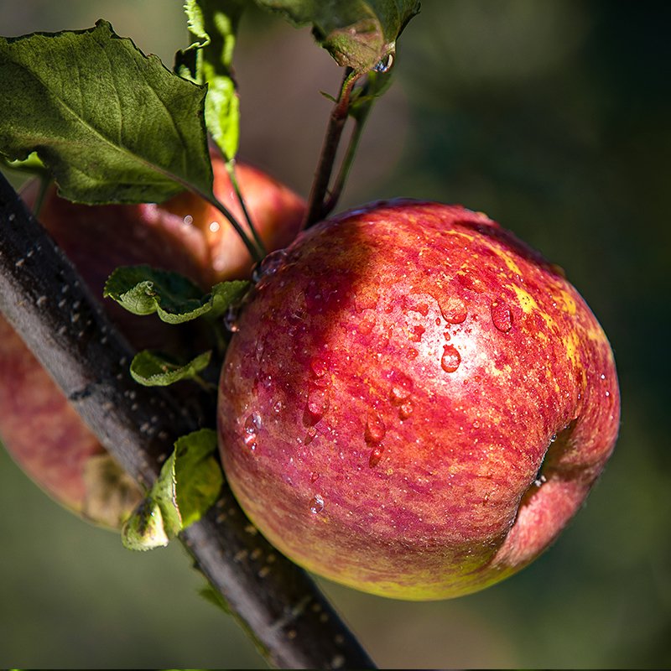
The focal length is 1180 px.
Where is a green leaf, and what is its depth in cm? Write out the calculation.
Pixel: (169, 293)
Opposite edges: (105, 287), (239, 297)
Apparent size = √((239 − 105)² + (297 − 287)²) = 134 px
Physical size ≈ 2.7 cm
Depth = focal length × physical size / apparent size = 1180 × 2.7 / 134 = 23.8 cm
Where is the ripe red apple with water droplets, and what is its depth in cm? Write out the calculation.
Pixel: (416, 402)
Opposite edges: (221, 405), (617, 395)
Apparent size = √((617 − 221)² + (405 − 395)²) = 396 px
Physical size ≈ 7.6 cm
Depth = focal length × physical size / apparent size = 1180 × 7.6 / 396 = 22.6 cm
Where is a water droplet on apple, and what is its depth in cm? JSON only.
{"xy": [317, 401], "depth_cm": 22.3}
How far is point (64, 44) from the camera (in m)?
0.22
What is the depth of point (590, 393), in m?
0.24
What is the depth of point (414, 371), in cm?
21.9
